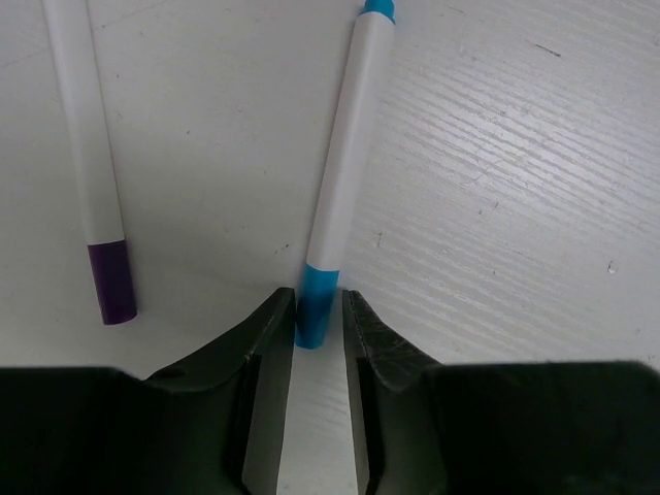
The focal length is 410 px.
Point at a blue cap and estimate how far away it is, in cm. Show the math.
Position in the image: (320, 284)
Edge pixels: (306, 348), (322, 271)
Size in the image = √((322 - 306)² + (348 - 271)²) = 79 px
True size ≈ 3.1 cm
Distance from the camera = focal length × true size / size in the image = 410 × 3.1 / 79 = 16.1 cm
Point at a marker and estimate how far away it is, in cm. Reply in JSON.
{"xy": [374, 25], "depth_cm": 13.3}
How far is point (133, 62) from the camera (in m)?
0.140
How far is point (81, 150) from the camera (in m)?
0.139
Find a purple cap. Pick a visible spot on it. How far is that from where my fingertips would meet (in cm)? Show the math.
Where the fingertips would meet: pixel (316, 297), depth ≈ 14.9 cm
Purple cap: pixel (110, 267), depth ≈ 14.4 cm
Forward = object depth - fingertip depth = 14.4 - 14.9 = -0.5 cm
Right of the fingertips ≈ -7.4 cm
Down from the fingertips ≈ -1.1 cm
Straight-line distance = √(forward² + right² + down²) = √((-0.5)² + (-7.4)² + (-1.1)²) = 7.5 cm
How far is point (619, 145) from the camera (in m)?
0.142
